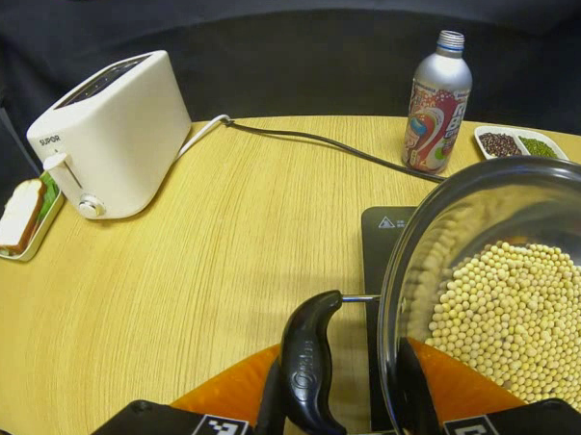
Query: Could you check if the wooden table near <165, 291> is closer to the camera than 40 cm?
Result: Yes.
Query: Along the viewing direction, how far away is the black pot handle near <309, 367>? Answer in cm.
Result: 10.4 cm.
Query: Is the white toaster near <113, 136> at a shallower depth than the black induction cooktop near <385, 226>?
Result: No.
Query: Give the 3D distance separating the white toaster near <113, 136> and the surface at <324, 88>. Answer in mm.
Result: 365 mm.
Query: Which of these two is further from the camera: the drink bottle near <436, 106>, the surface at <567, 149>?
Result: The surface at <567, 149>.
